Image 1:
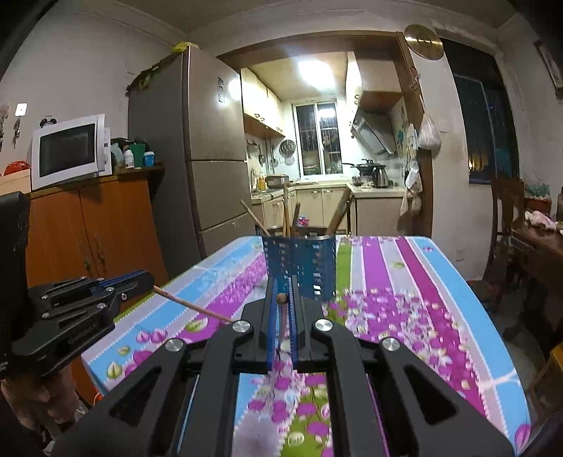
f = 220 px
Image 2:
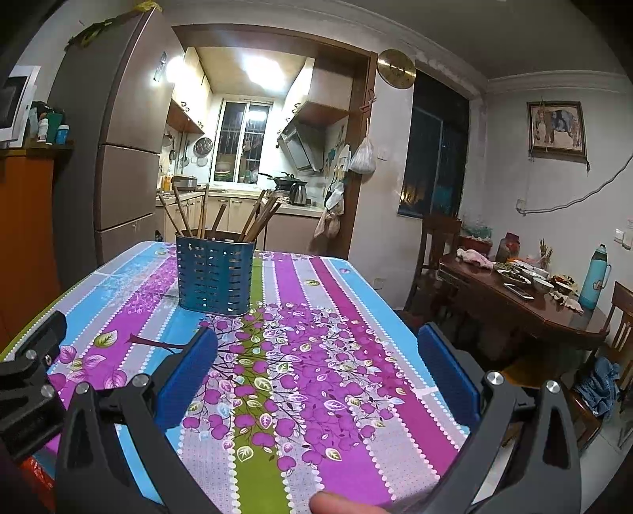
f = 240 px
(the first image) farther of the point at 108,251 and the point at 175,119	The point at 175,119
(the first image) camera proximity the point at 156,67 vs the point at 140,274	The point at 140,274
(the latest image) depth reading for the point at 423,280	1932 millimetres
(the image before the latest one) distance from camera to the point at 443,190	1224 millimetres
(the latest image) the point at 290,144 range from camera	2706 millimetres
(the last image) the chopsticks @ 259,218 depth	408 millimetres
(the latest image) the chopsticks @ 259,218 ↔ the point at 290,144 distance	2677 millimetres
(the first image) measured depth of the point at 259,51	1310 millimetres
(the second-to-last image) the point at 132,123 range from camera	1033 millimetres
